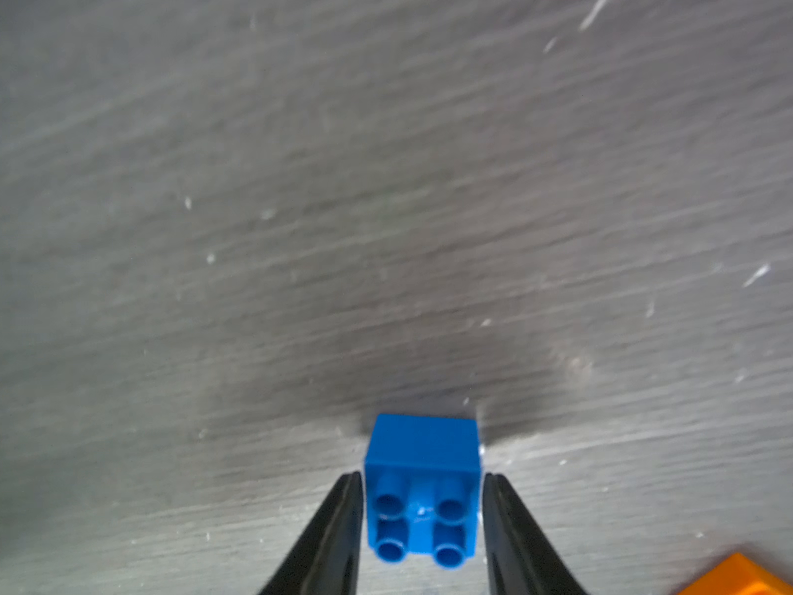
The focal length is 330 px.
width (the blue brick) = 3 cm.
